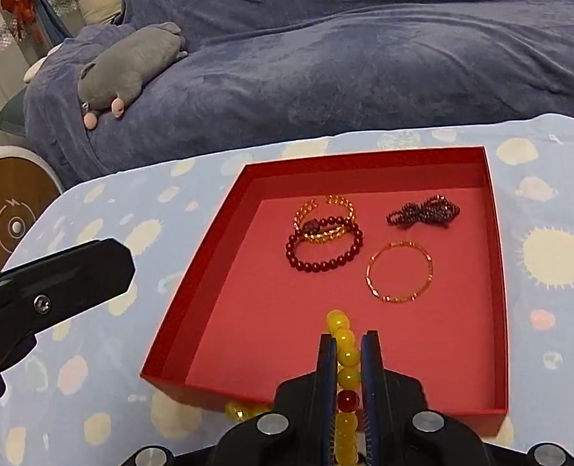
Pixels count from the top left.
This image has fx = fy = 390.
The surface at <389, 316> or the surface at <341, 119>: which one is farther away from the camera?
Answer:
the surface at <341, 119>
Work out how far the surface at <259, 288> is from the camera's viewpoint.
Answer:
34.6 centimetres
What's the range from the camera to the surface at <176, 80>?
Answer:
108.3 centimetres
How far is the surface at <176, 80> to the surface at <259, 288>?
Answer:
94.5 centimetres
